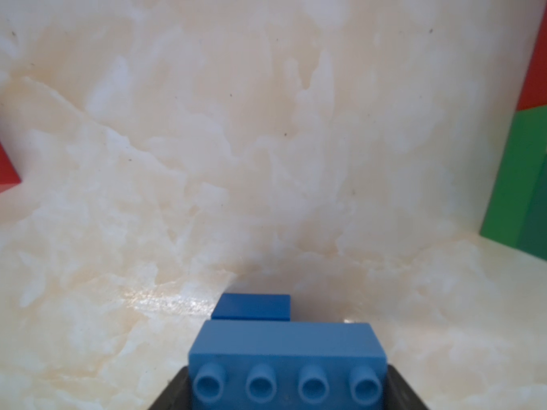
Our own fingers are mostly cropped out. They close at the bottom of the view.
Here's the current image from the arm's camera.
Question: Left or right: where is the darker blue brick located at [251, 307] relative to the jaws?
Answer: left

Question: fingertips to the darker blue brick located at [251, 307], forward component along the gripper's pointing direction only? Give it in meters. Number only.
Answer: 0.024

